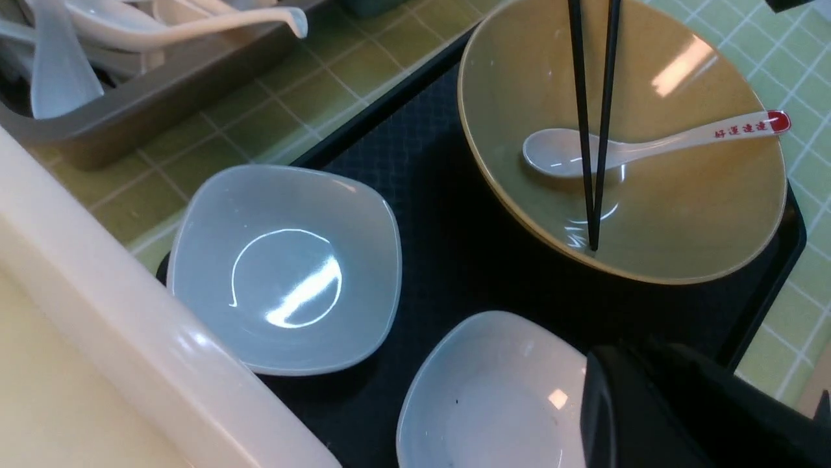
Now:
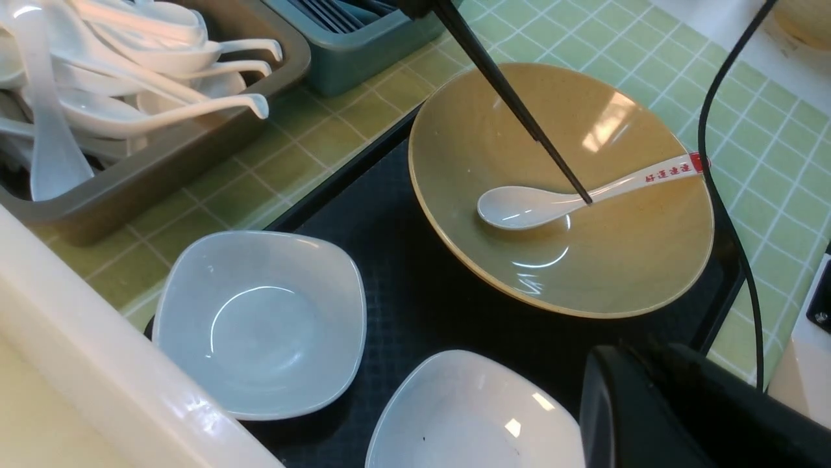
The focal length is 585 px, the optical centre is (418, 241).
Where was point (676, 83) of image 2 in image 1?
[742, 29]
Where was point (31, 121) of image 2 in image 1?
[32, 24]
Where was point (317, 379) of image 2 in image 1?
[347, 335]
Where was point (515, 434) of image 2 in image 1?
[558, 406]
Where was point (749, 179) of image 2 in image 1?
[812, 140]
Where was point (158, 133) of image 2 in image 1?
[177, 48]
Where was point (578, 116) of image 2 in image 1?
[647, 56]
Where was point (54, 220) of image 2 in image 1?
[58, 142]
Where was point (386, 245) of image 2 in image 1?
[423, 190]
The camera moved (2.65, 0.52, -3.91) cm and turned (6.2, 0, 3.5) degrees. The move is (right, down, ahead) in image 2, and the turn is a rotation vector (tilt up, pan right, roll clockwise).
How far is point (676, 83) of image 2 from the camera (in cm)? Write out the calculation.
Same point in image 1: (742, 29)
Lens distortion: small
With the camera's turn undone = (742, 29) rotated by (-6.2, 0, -3.5) degrees = (720, 80)
Shift in x = 720 - 676 = 44 px
Pixels from centre = 720 - 418 = 302 px
Depth = (focal length × move right - pixels from centre × move ahead) / shift = (585 × 2.65 - 302 × (-3.91)) / 44 = (1550.25 - (-1180.82)) / 44 = 2731.07 / 44 = 62.1 cm
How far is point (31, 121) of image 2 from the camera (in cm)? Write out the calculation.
Same point in image 1: (32, 24)
Lens distortion: small
With the camera's turn undone = (32, 24) rotated by (-6.2, 0, -3.5) degrees = (34, 116)
Shift in y = 116 - 121 = -5 px, too small to triangulate
Depth by eye ≈ 39.0 cm
